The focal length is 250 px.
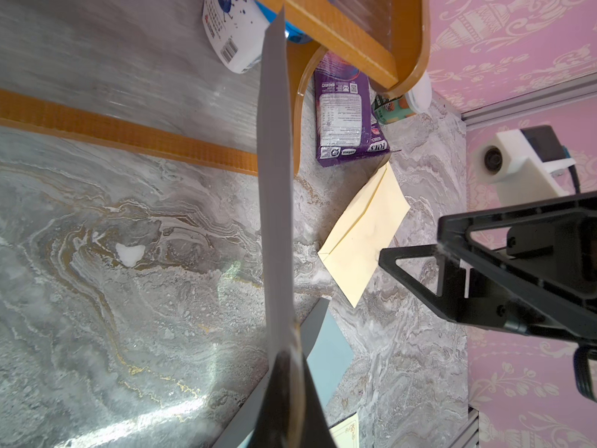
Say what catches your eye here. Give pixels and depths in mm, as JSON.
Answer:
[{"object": "purple packet", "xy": [346, 116], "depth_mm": 332}]

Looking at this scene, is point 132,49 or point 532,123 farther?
point 532,123

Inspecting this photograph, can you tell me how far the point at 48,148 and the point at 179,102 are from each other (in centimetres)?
10.4

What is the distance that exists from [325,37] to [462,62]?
52.5 centimetres

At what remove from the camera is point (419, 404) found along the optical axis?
496mm

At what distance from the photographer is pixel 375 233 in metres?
0.42

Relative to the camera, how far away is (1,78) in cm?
15.9

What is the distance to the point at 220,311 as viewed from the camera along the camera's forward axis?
0.25 m

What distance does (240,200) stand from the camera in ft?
0.89

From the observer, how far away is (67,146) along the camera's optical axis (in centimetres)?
18.2

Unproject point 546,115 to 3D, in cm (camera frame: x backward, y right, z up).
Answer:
(-59.9, 57.7, 23.7)

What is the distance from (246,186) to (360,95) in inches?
7.74

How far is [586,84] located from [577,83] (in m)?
0.01

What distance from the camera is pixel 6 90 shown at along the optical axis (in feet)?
0.53

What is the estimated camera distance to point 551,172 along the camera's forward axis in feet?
0.62

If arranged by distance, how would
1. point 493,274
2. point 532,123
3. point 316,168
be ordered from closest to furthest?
point 493,274 < point 316,168 < point 532,123

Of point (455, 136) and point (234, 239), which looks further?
point (455, 136)

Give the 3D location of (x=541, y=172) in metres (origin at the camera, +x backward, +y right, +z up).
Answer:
(-0.184, 0.173, 0.034)
